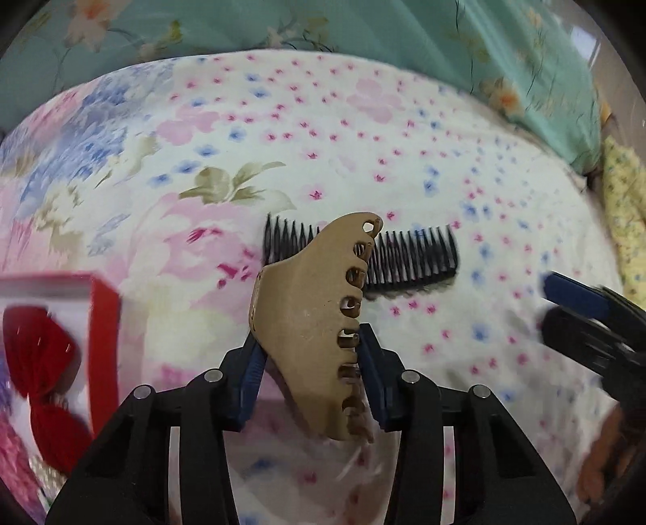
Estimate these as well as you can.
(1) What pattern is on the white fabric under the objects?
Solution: It has a floral print with pink and blue flowers and green leaves.
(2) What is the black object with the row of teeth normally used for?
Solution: It is normally used for combing or holding hair.
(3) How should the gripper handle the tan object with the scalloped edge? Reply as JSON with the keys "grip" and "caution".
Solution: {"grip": "close the jaws gently on its two opposite sides", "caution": "avoid squeezing hard, as the thin parts along the scalloped edge could snap"}
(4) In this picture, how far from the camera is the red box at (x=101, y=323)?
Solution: Looking through the camera, the red box at (x=101, y=323) is about 8.7 cm away.
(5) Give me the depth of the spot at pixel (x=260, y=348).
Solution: From where the picture was taken, the spot at pixel (x=260, y=348) is about 9.9 cm away.
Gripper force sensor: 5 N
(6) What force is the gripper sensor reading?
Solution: The gripper force sensor reads 5 N.
